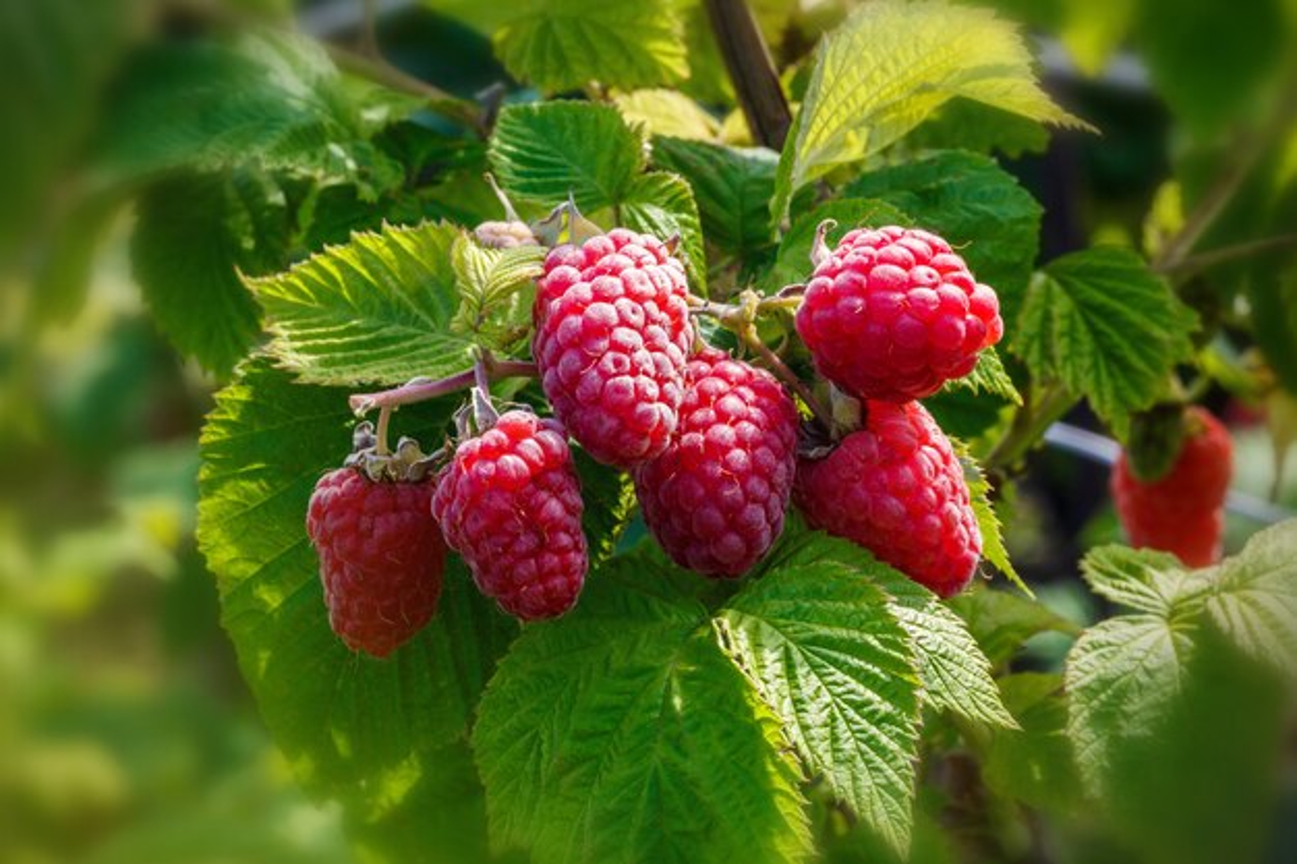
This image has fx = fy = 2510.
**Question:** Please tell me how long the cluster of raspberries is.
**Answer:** 7.2 cm

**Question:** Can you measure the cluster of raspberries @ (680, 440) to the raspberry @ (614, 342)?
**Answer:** 1.4 cm

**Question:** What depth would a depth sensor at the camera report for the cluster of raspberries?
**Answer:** 25.6 cm

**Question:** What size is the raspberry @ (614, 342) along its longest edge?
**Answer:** 2.3 cm

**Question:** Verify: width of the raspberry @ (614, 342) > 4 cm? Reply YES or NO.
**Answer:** NO

